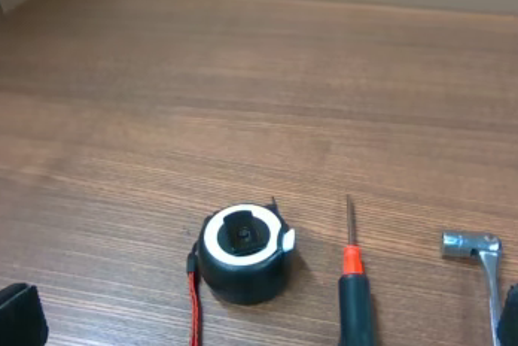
L/R of the reel seen at (244, 252) w.r.t. gripper: left
tool tip to the reel seen at (244, 252) along axis (inches): 5
